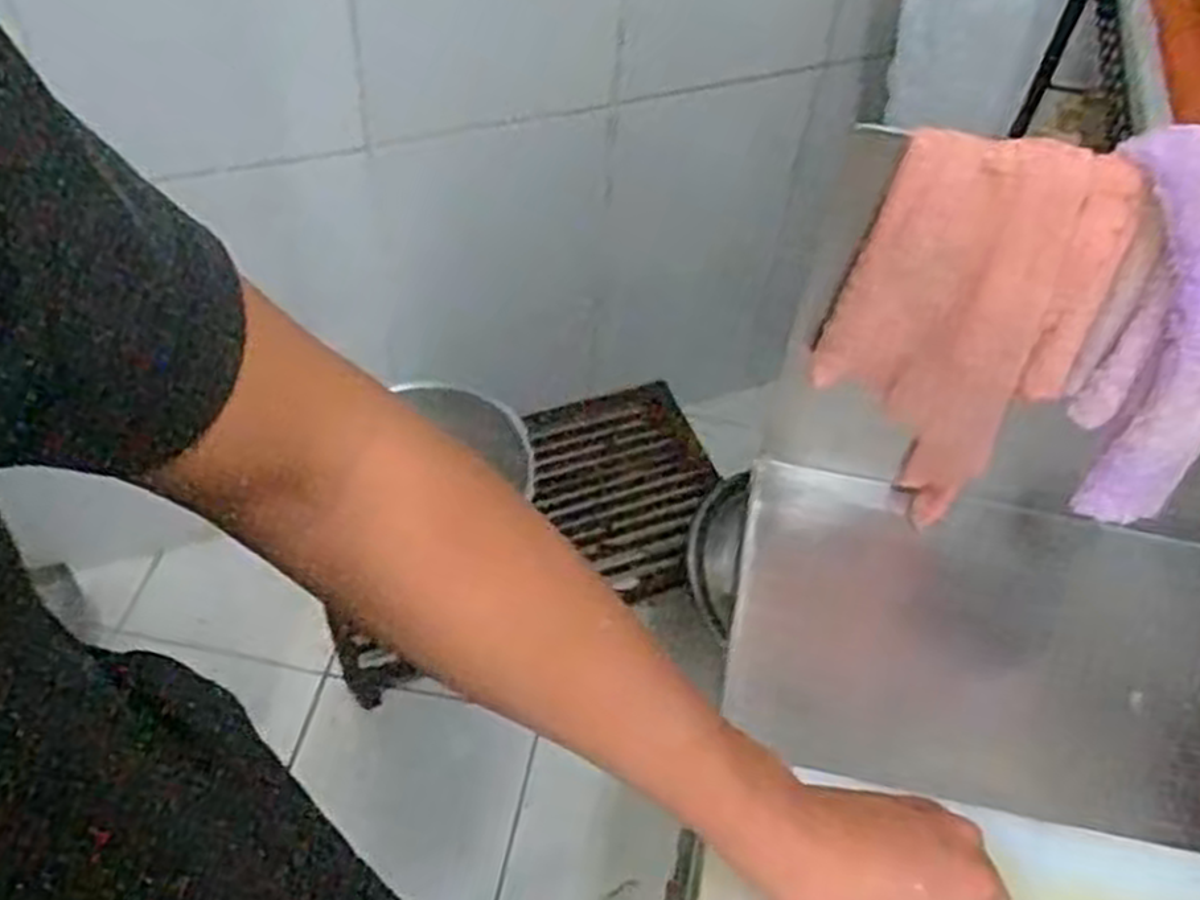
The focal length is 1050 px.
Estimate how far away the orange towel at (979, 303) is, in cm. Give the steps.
Edge pixels: (1087, 148), (914, 521)
Actual size ≈ 23.2 cm
Size in pixels = √((1087 - 914)² + (521 - 148)²) = 411 px
Distance = focal length · actual size / size in pixels = 1050 · 23.2 / 411 = 59.3 cm
